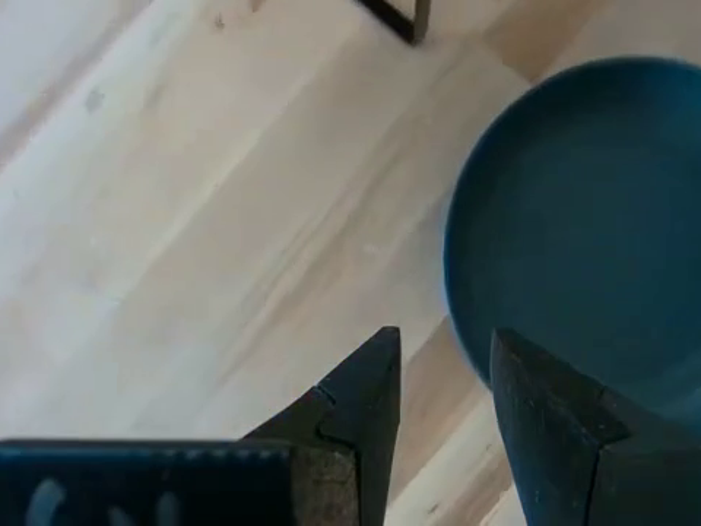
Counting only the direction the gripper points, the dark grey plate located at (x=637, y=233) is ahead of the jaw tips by 14.9 cm.
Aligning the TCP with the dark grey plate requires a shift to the right.
